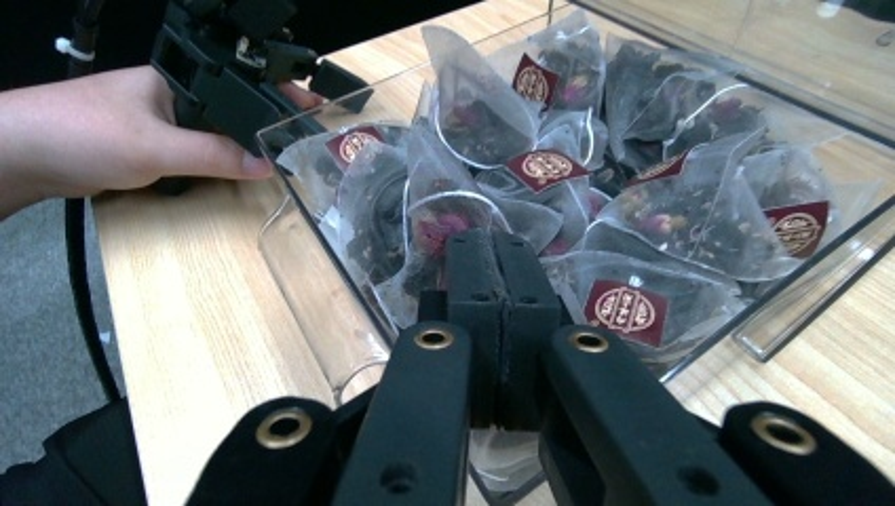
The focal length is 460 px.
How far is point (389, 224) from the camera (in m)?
0.15
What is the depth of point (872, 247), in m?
0.23
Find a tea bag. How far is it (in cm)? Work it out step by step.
Location: (486, 119)
Edges: (437, 132), (491, 70)
Span in the image = √((491 − 437)² + (132 − 70)²) = 82 px
Physical span ≈ 2.8 cm
Distance = focal length × physical span ÷ span in the image = 460 × 2.8 ÷ 82 = 15.7 cm
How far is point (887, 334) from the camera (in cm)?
20.5
